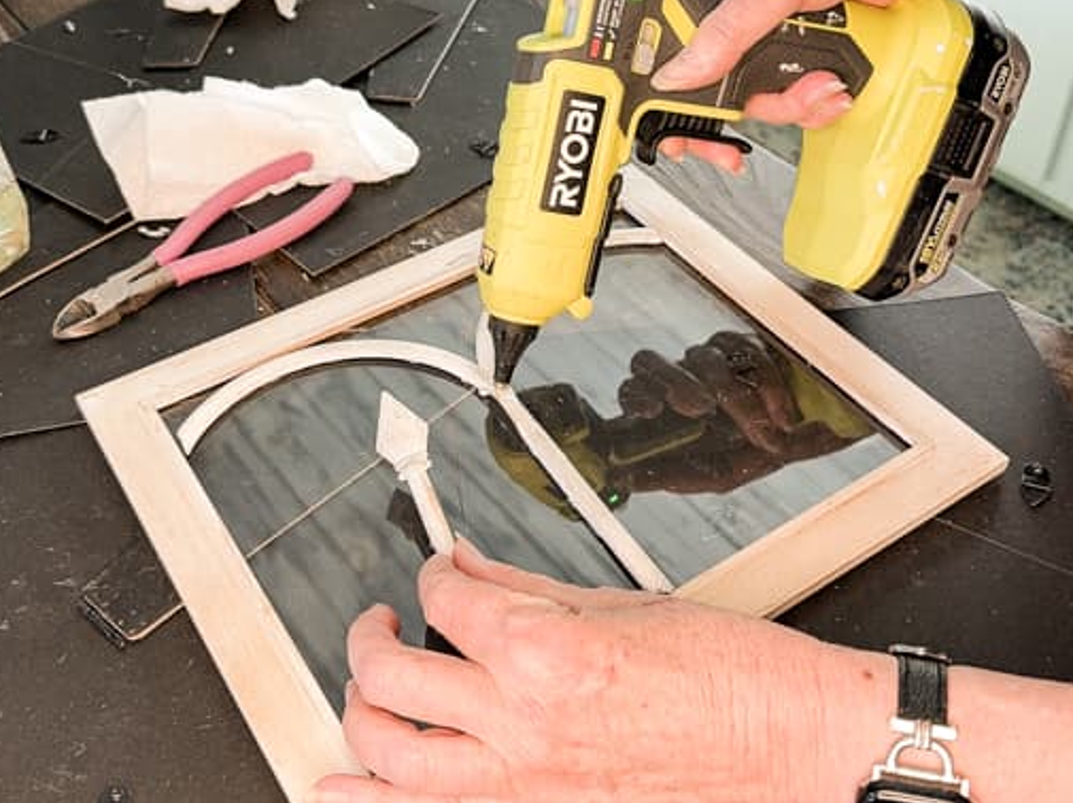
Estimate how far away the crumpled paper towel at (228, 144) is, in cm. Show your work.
Endpoints: (113, 180), (401, 129)
Real size ≈ 22.5 cm
Apparent size = √((401 - 113)² + (180 - 129)²) = 292 px
Focal length ≈ 1230 px
Distance = focal length × real size / apparent size = 1230 × 22.5 / 292 = 94.8 cm
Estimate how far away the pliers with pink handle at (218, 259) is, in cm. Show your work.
Endpoints: (54, 340), (348, 181)
Real size ≈ 23.6 cm
Apparent size = √((348 - 54)² + (340 - 181)²) = 334 px
Distance = focal length × real size / apparent size = 1230 × 23.6 / 334 = 86.9 cm
